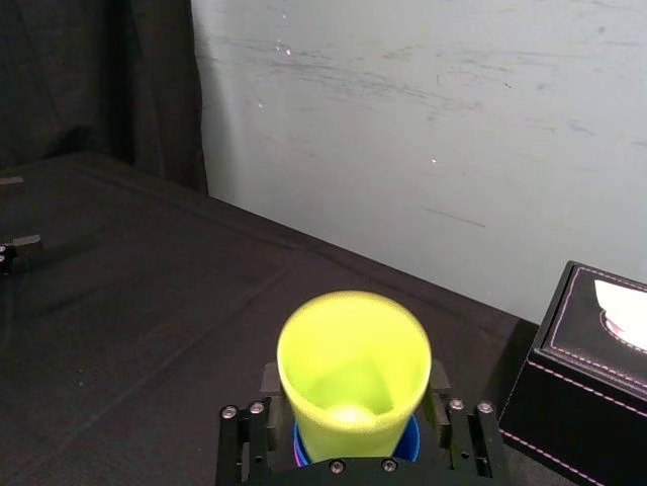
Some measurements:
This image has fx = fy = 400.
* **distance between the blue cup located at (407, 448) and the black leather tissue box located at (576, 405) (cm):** 11.8
